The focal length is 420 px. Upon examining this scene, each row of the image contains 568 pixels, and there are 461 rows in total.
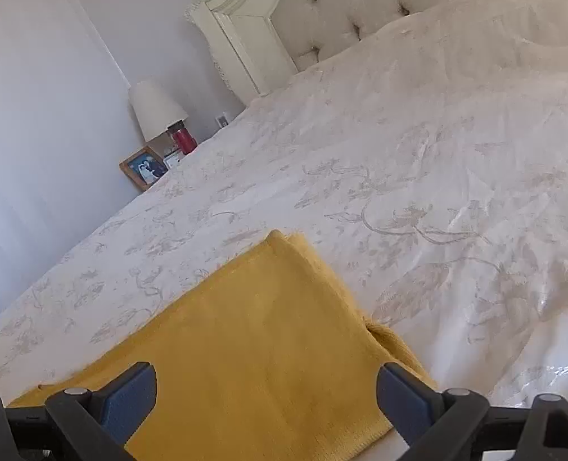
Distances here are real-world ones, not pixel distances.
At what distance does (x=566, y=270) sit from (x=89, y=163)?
1642 mm

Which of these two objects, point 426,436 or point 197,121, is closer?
point 426,436

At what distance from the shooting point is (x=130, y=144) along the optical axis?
168.3cm

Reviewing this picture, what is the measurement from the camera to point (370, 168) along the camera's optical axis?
0.472 m

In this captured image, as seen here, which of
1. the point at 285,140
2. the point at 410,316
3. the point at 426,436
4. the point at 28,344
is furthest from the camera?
the point at 285,140

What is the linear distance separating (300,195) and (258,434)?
32.7cm

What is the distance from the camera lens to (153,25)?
4.928ft

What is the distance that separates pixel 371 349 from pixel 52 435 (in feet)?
0.584

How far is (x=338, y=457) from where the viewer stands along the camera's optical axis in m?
0.170

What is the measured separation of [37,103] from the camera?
138.1 cm

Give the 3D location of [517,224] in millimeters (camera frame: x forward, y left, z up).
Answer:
(257, -160, 7)

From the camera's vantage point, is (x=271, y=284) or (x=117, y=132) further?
(x=117, y=132)

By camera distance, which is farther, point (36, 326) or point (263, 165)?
point (263, 165)

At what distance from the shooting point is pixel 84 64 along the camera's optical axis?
5.136 feet

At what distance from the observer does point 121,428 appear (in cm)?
9.5

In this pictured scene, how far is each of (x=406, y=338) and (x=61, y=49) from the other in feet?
5.984

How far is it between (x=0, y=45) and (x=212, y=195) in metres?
1.352

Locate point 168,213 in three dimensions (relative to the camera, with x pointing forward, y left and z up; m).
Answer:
(0.720, 0.201, 0.032)

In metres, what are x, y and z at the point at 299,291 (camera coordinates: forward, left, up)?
(0.297, -0.011, -0.043)

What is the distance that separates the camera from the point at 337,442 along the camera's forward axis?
0.178 meters

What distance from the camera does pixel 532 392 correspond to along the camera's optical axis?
0.486ft

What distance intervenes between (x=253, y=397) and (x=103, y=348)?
0.226 m

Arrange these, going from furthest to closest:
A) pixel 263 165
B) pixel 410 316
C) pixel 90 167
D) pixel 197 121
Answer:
1. pixel 197 121
2. pixel 90 167
3. pixel 263 165
4. pixel 410 316
